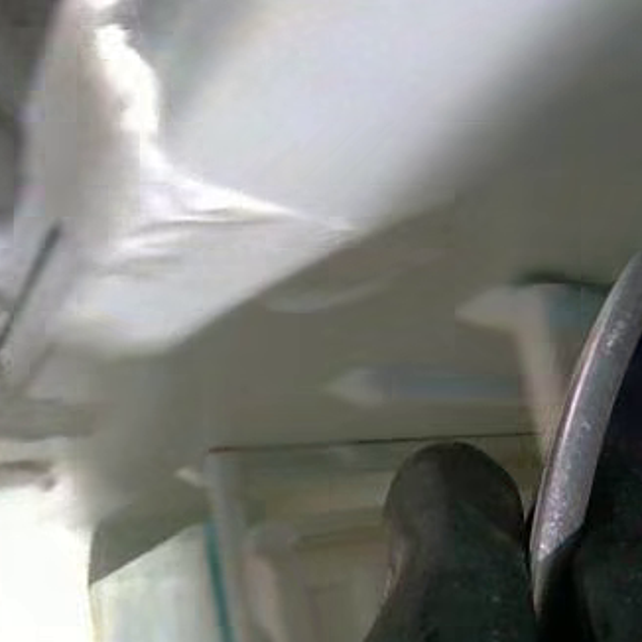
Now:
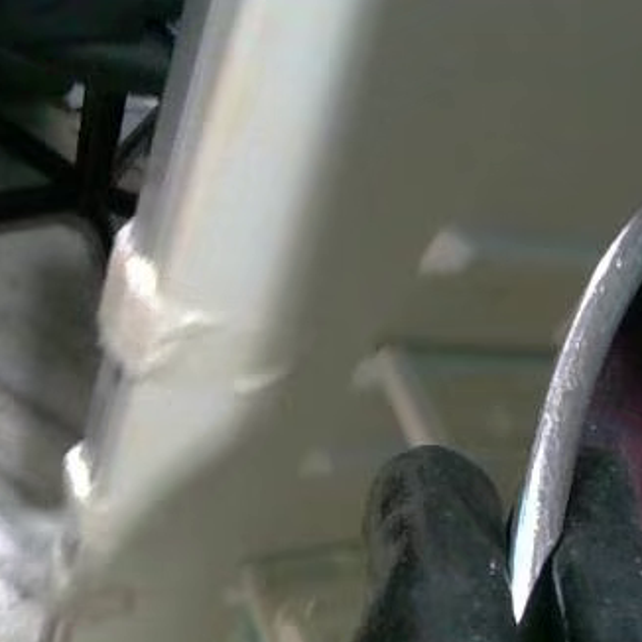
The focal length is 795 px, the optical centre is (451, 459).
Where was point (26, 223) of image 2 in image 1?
out of view
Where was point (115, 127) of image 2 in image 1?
out of view
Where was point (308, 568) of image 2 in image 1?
[300, 481]
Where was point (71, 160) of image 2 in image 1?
out of view
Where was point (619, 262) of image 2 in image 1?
moved
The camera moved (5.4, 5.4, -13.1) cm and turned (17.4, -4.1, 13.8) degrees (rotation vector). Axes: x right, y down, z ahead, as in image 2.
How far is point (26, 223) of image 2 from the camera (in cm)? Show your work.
In image 1: out of view, so can't triangulate
Estimated depth: about 106.5 cm
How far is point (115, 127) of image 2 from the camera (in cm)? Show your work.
In image 1: out of view, so can't triangulate
Estimated depth: about 95.2 cm
